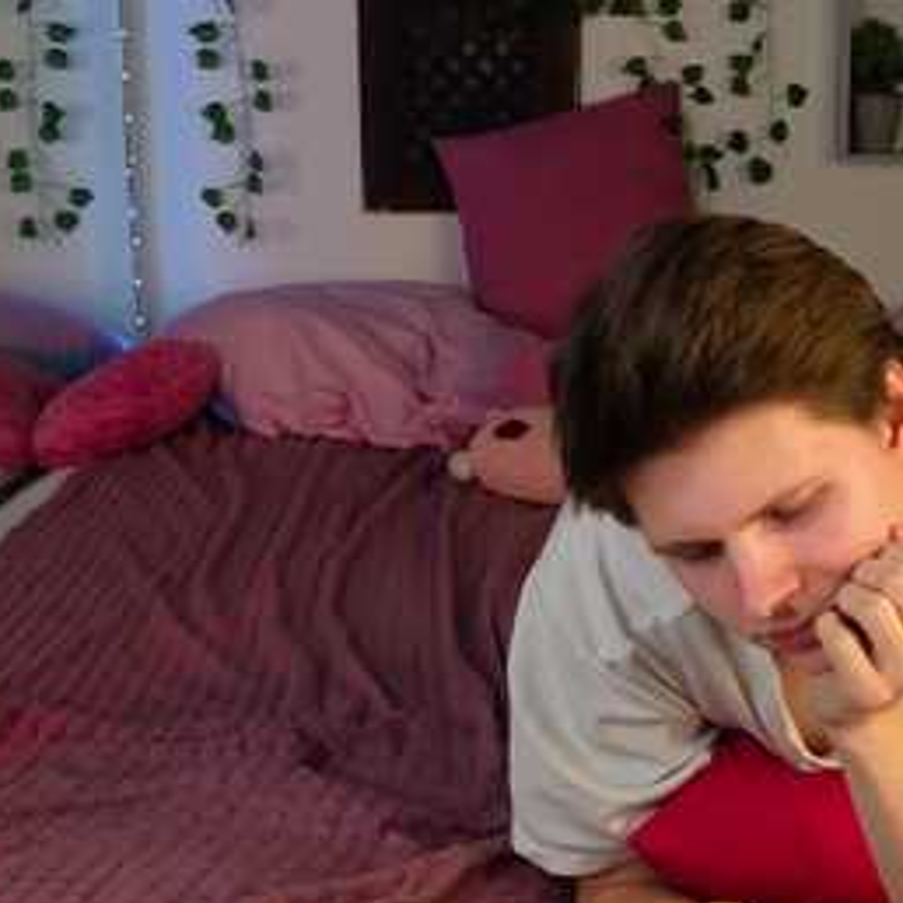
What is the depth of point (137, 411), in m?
2.480
